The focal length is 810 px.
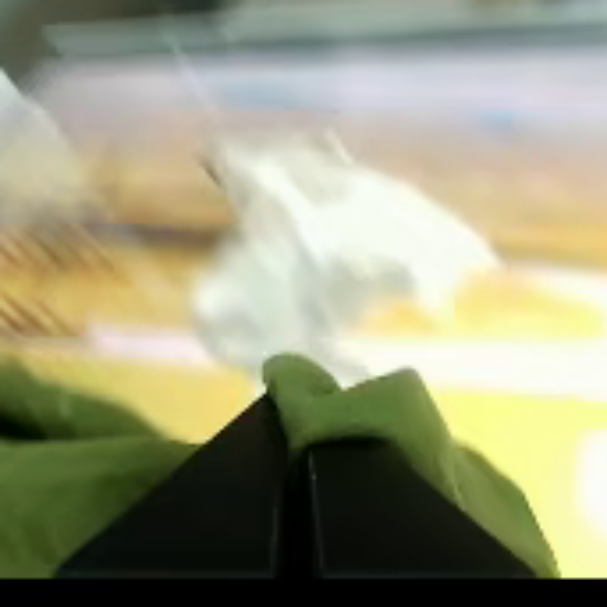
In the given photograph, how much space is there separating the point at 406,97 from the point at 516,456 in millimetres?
473

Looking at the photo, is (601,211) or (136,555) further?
(601,211)

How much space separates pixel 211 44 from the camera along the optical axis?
3.776 feet

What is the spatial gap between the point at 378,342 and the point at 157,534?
2.223 feet

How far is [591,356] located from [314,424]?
619 millimetres

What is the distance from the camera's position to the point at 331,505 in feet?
0.353

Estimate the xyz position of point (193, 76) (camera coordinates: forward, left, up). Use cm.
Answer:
(112.2, 15.1, 31.2)

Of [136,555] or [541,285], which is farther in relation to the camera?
[541,285]

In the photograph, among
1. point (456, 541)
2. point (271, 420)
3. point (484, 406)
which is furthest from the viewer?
point (484, 406)

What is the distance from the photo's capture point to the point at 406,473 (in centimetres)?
11.4

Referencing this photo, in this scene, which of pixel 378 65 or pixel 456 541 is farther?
pixel 378 65

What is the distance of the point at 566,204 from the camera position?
0.800m

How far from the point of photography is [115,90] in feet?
3.801

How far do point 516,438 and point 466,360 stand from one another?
90 millimetres

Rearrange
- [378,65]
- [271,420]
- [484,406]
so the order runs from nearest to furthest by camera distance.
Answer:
[271,420]
[484,406]
[378,65]

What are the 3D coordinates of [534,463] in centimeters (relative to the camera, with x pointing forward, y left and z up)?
(66.0, -18.7, -13.0)

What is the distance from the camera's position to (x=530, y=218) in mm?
803

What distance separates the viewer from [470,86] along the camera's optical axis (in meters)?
0.938

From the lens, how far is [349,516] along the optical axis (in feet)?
0.342

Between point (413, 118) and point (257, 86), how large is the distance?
236mm

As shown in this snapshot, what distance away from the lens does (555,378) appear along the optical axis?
2.296ft

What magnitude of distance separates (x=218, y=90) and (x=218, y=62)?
59mm

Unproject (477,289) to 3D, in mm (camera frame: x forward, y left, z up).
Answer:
(774, -164, 13)
